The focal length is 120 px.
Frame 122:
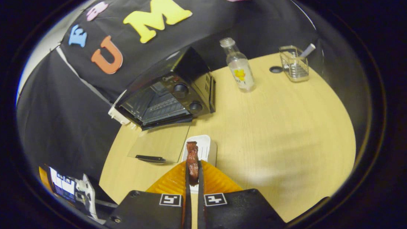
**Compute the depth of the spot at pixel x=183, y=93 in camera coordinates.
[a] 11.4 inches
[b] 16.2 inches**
a

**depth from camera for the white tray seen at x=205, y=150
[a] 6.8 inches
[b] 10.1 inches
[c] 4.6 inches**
b

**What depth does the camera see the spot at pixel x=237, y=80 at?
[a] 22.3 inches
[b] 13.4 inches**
b

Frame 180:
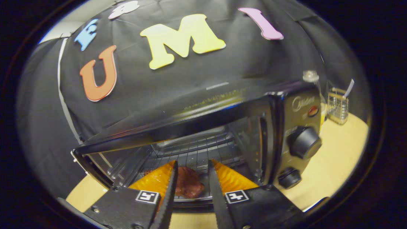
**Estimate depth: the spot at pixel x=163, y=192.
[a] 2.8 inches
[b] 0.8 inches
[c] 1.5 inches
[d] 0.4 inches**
a

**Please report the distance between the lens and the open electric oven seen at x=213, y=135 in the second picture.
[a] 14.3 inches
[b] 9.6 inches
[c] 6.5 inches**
a

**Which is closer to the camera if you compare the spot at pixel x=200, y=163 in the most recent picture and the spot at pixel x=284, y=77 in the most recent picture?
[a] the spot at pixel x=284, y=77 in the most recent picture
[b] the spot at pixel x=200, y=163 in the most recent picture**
b

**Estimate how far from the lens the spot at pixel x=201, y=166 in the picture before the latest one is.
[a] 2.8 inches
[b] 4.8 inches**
b

